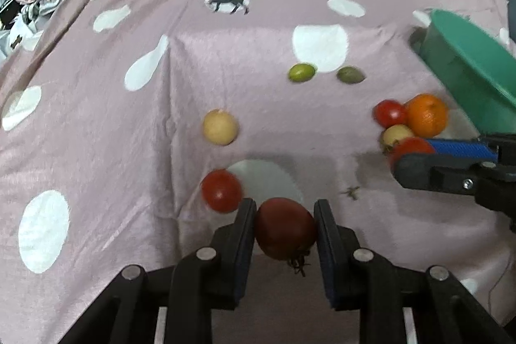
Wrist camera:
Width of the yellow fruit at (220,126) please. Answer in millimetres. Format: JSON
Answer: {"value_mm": 29}
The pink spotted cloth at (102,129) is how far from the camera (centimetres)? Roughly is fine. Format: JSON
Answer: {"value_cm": 18}
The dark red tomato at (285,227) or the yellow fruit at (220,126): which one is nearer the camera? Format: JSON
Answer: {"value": "dark red tomato"}
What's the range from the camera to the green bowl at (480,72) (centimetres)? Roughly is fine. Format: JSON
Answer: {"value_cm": 19}
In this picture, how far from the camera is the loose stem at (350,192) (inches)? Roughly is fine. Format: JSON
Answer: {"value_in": 7}
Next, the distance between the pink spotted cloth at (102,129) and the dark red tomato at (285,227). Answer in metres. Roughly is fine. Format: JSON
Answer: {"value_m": 0.19}
